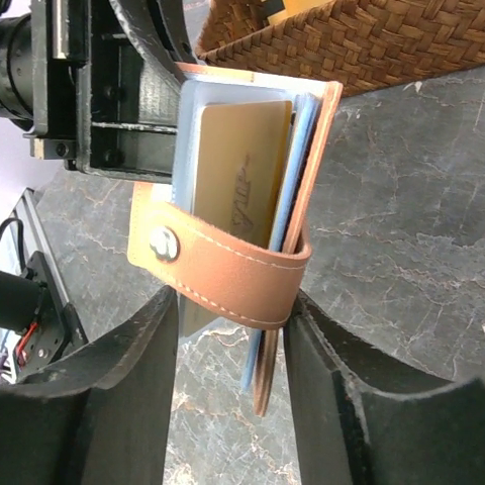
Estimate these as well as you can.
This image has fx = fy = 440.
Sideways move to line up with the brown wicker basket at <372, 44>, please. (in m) 0.083 m to the right
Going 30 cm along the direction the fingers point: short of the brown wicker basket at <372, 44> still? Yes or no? no
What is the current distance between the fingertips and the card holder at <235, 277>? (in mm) about 42 mm
